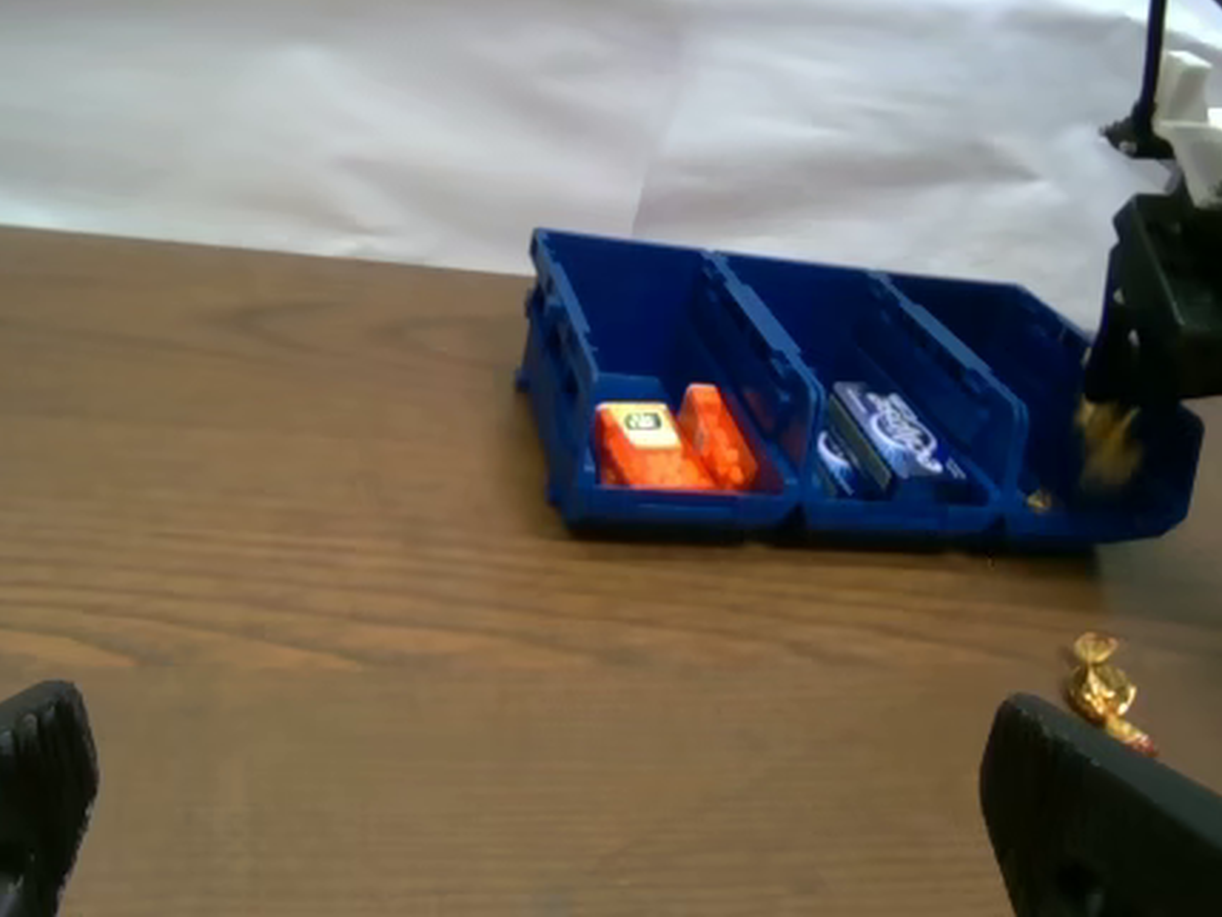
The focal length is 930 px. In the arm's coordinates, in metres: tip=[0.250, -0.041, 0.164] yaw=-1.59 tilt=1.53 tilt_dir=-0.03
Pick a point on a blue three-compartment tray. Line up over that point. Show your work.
Blue three-compartment tray: at (565, 405)
Going straight down, the gripper lands: below the image
Gap right in the image ≈ 0.025 m
Gap up in the image ≈ 0.286 m
Image right, in the arm's axes = (cos(yaw), sin(yaw)) = (cos(-1.59), sin(-1.59)) = (-0.019, -1.000)
Image up, in the arm's axes = (-sin(yaw), cos(yaw)) = (1.000, -0.019)
Move = gap right × image right + gap up × image up = 0.025 × (-0.019, -1.000) + 0.286 × (1.000, -0.019) = (0.286, -0.030) m
Goal = tip + move = (0.250, -0.041) + (0.286, -0.030) = (0.536, -0.071) m
Distance to move = √(0.286² + (-0.030)²) = 0.288 m
Lined up to begin with (within 0.02 m)? 0.288 ≥ 0.02, so no
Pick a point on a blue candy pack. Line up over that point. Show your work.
Blue candy pack: at (881, 434)
Going straight down, the gripper lands: below the image
Gap right in the image ≈ 0.174 m
Gap up in the image ≈ 0.311 m
Image right, in the arm's axes = (cos(yaw), sin(yaw)) = (cos(-1.59), sin(-1.59)) = (-0.019, -1.000)
Image up, in the arm's axes = (-sin(yaw), cos(yaw)) = (1.000, -0.019)
Move = gap right × image right + gap up × image up = 0.174 × (-0.019, -1.000) + 0.311 × (1.000, -0.019) = (0.308, -0.180) m
Goal = tip + move = (0.250, -0.041) + (0.308, -0.180) = (0.558, -0.221) m
Distance to move = √(0.308² + (-0.180)²) = 0.357 m
Lined up to begin with (within 0.02 m)? 0.357 ≥ 0.02, so no
